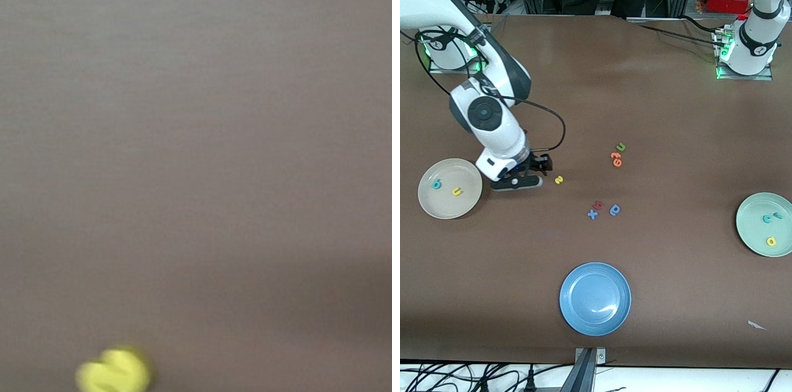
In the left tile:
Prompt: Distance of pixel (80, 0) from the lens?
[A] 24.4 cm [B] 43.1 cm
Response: [A] 24.4 cm

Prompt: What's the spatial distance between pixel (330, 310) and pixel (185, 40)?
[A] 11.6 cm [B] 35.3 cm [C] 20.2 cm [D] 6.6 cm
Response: [A] 11.6 cm

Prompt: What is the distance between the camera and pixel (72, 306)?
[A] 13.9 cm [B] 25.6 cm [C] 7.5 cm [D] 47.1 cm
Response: [B] 25.6 cm

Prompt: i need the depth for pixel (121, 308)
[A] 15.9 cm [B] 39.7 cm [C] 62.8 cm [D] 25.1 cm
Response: [D] 25.1 cm

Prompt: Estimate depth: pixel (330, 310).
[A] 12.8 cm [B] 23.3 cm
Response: [B] 23.3 cm

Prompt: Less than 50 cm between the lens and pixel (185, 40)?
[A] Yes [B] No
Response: [A] Yes

